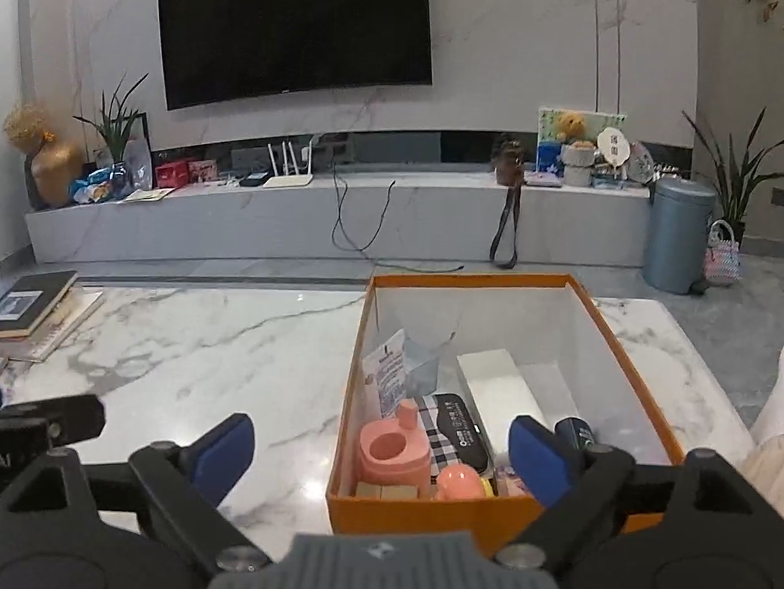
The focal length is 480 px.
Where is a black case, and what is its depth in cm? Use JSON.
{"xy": [457, 426], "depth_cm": 41.0}
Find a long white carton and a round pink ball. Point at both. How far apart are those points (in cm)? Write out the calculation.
Long white carton: at (502, 395), depth ~ 43.2 cm
Round pink ball: at (457, 481), depth ~ 25.7 cm
Offset in the image plane ~ 7.0 cm
Depth offset = 43.2 - 25.7 = 17.5 cm
Straight-line distance = sqrt(offset in the image plane**2 + depth offset**2) = sqrt(7.0**2 + 17.5**2) = 18.8 cm
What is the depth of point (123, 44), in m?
1.78
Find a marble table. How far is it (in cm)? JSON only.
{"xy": [187, 350], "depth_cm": 58.8}
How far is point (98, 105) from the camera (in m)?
1.94
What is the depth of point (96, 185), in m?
2.01
